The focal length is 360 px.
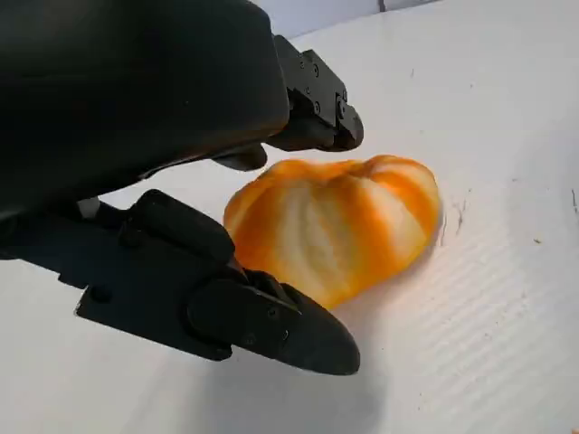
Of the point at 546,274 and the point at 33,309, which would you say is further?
the point at 33,309

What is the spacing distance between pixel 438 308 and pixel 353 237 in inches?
1.86

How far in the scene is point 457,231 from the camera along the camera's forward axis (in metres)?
0.173

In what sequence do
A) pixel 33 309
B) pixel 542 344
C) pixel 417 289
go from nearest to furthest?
pixel 542 344 < pixel 417 289 < pixel 33 309

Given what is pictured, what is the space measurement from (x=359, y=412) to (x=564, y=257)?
104mm

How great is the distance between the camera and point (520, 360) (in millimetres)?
125

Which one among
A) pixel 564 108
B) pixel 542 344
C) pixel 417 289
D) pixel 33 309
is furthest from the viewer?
pixel 33 309

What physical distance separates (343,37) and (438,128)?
220 mm

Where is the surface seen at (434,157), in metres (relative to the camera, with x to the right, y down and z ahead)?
(0.084, -0.037, 0.213)

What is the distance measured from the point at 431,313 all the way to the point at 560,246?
0.061m

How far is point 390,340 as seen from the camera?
148 millimetres

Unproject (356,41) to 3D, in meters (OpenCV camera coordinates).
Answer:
(0.065, -0.186, 0.371)

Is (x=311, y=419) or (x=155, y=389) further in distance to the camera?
(x=155, y=389)

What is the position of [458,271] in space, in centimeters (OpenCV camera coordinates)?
(7.3, 2.4, 15.8)

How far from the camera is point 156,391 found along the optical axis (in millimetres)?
178

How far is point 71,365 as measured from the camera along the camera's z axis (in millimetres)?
213

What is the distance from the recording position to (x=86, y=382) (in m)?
0.200

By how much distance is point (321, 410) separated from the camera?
5.52 inches

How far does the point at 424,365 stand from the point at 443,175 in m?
0.109

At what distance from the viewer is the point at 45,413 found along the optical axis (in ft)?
0.643

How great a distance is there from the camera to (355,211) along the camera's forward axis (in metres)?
0.149
